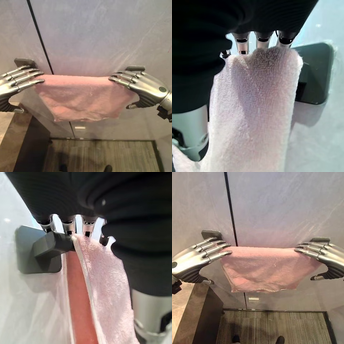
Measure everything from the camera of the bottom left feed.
What's the z-distance of the spot at pixel (13, 270) from the camera? Use inches. Leave out the unit. 6.6
Depth-wise, which is further back, the spot at pixel (42, 289) or the spot at pixel (140, 235)? spot at pixel (42, 289)
depth of the spot at pixel (107, 320)
Use inches. Leave out the unit. 7.6
Need depth of the spot at pixel (34, 271) from the camera. Use inches. Leave out the unit. 7.3
I want to know how far the spot at pixel (107, 238) is from the camera. Use inches. Leave out the unit. 6.8
How far back from the lens is the spot at pixel (11, 220)? Use inches. Leave out the unit. 7.0
